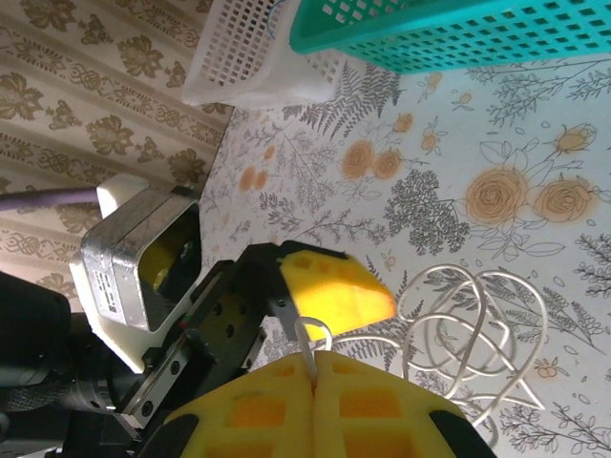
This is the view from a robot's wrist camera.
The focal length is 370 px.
Does the camera see the surface at column 236, row 50 from a shorter distance than the surface at column 474, row 31?
Answer: No
I'm checking: the surface at column 519, row 245 further than 17 cm from the camera?
Answer: Yes
is the surface at column 495, row 401 more distant from the lens than the surface at column 113, row 73
Answer: No
what is distance between the surface at column 474, row 31 and the surface at column 113, row 73
(in cm)
Answer: 57.8
I'd like the distance from the camera to the surface at column 305, row 271. (in cm)
Answer: 19.9
Give me the range from the camera to the surface at column 286, row 31. (in cm)
Answer: 33.0
